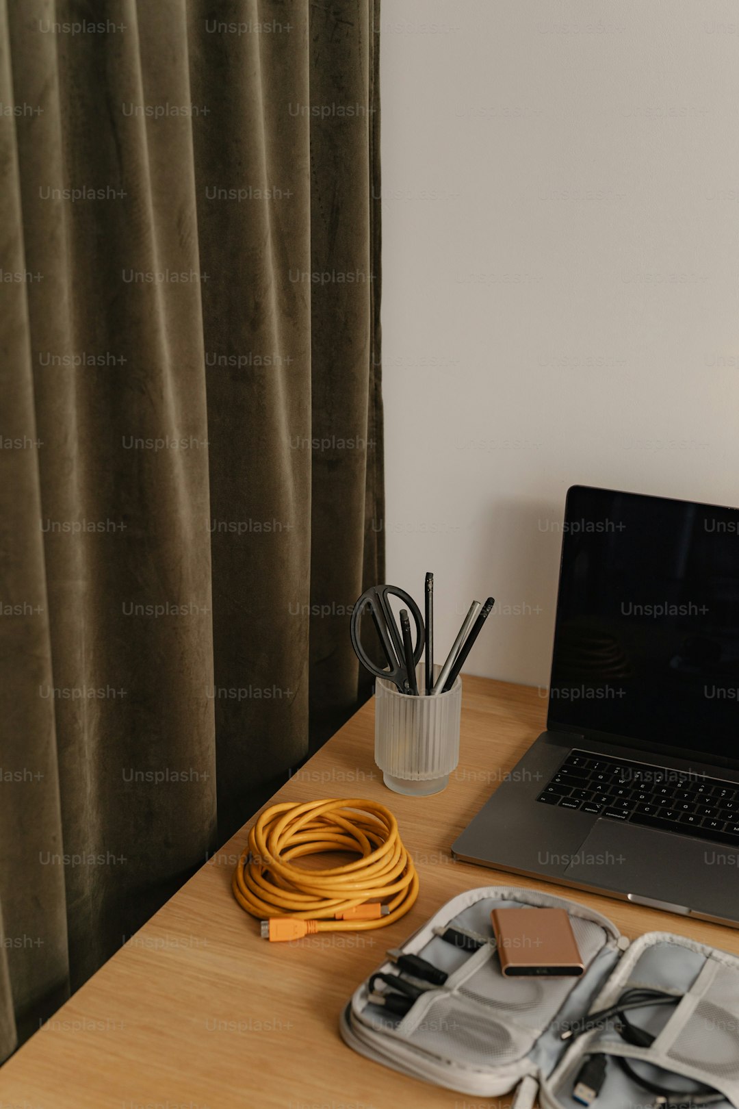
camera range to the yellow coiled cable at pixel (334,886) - 104.2 centimeters
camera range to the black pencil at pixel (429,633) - 120.1 centimeters
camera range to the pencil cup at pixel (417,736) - 118.2 centimeters
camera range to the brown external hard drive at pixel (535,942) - 97.9 centimeters
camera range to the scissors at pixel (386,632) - 121.0 centimeters
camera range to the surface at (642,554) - 122.3 centimeters
